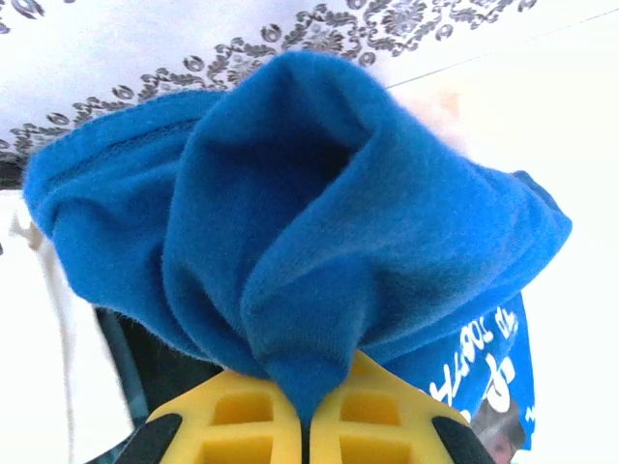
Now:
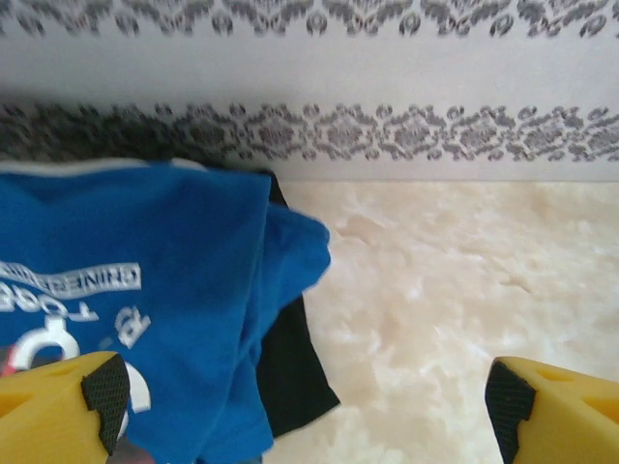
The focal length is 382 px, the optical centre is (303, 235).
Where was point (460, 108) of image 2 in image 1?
[271, 26]
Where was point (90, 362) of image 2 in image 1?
on the gripper
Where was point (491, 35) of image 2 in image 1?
out of view
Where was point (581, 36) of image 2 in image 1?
out of view
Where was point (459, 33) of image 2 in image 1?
out of view
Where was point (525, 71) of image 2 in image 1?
out of view
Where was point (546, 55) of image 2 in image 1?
out of view
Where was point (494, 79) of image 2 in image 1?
out of view
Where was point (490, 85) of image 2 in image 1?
out of view
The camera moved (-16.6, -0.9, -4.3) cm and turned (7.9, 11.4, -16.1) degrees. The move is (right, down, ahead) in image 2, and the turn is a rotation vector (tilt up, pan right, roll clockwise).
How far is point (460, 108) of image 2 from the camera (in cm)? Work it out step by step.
In image 1: (271, 26)
Lens distortion: small
Without the rotation = (271, 26) rotated by (-7.9, -11.4, 16.1) degrees = (248, 75)
Disparity in x = 248 - 460 = -212 px
Pixels from centre = 248 - 303 = -55 px
Depth = (focal length · move right - pixels from centre · move ahead) / disparity = (382 · (-16.6) - (-55) · (-4.3)) / (-212) = (-6341.2 - 236.5) / (-212) = -6577.7 / (-212) = 31.0 cm
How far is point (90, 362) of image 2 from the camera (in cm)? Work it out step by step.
In image 1: it moves with the camera, so can't triangulate
Depth by eye ≈ 8.4 cm
